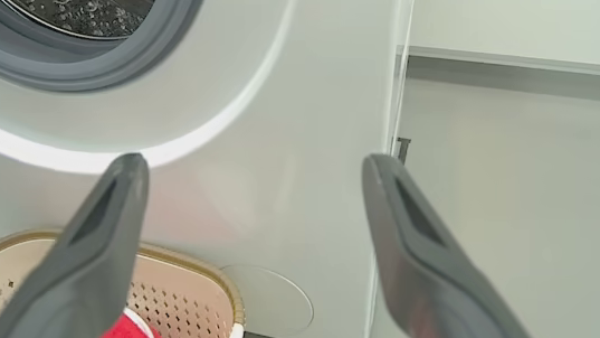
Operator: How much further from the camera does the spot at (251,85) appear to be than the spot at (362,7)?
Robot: 0.054 m
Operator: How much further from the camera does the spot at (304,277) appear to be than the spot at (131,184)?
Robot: 0.424 m
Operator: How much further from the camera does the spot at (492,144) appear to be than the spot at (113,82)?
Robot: 0.500 m
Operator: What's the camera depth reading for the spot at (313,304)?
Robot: 0.544 m
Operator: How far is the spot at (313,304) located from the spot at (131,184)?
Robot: 0.467 m
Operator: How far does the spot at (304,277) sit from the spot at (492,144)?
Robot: 0.546 m
